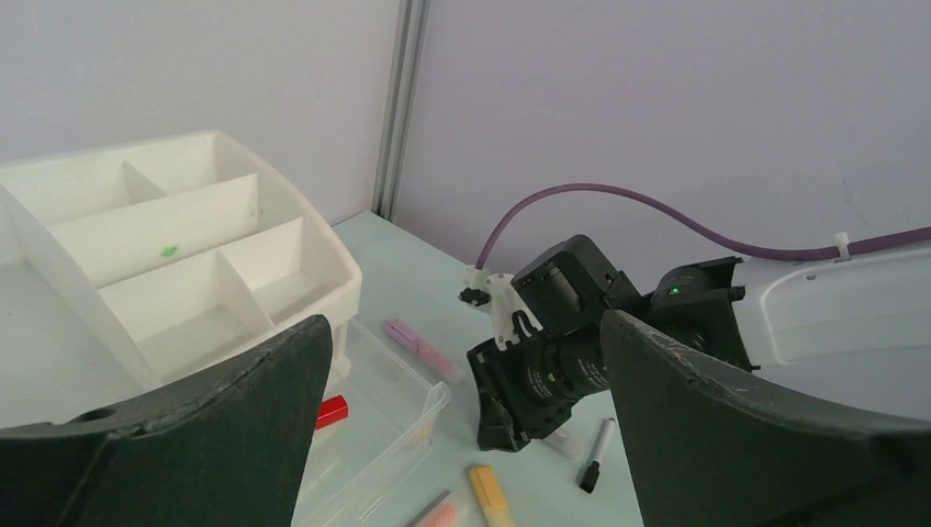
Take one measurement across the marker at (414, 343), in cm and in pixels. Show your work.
Real span: about 11.6 cm
Edges: (387, 321), (460, 379)
Span in the image = sqrt((460 - 387)^2 + (379 - 321)^2) = 93 px
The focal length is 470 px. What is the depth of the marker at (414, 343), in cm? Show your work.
Distance from the camera = focal length * real span / span in the image = 470 * 11.6 / 93 = 58.6 cm
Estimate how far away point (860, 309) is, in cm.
25.5
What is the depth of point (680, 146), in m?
0.57
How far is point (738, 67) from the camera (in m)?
0.51
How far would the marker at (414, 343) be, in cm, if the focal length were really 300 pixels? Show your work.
Distance from the camera = focal length * real span / span in the image = 300 * 11.6 / 93 = 37.4 cm
